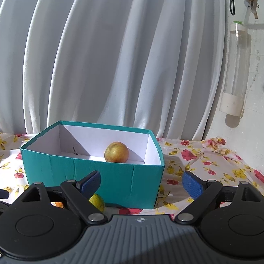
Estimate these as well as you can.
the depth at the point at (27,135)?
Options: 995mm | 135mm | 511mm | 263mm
511mm

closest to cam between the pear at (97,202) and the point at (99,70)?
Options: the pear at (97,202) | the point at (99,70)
the pear at (97,202)

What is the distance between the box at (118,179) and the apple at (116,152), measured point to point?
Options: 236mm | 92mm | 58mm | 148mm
148mm

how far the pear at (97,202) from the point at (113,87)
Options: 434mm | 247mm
434mm

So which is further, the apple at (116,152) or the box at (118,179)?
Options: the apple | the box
the apple

